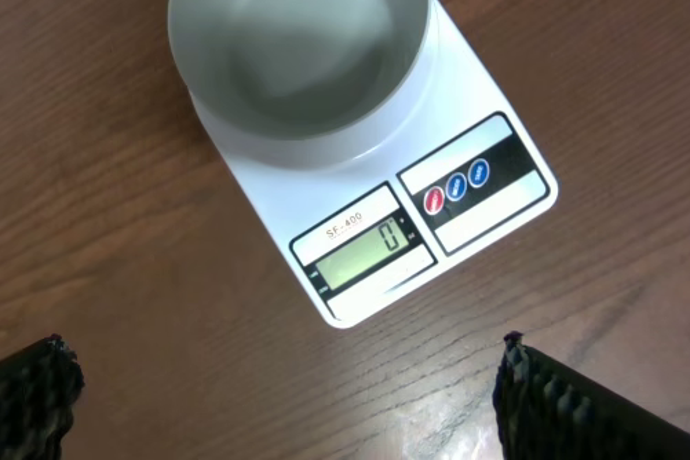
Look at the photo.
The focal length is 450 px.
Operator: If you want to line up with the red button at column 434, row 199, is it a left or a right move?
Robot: For the red button at column 434, row 199, it's right.
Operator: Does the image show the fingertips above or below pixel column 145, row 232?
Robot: The fingertips appear below pixel column 145, row 232 in the image.
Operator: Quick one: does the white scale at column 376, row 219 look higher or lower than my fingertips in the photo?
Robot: The white scale at column 376, row 219 is higher in the photo.
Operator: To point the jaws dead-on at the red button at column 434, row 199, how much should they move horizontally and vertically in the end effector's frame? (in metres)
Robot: In the tool frame, pointing the fingers straight at the red button at column 434, row 199 calls for a shift of 0.082 metres right and 0.032 metres down.
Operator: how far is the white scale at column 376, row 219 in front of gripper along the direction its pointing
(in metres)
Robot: It's 0.157 metres.
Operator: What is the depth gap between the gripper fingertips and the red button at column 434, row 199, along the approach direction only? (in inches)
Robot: 6.3 inches from the fingertips.
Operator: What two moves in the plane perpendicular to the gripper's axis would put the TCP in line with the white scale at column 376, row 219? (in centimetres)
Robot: It's 5.0 centimetres right and 4.4 centimetres down in the gripper's frame.
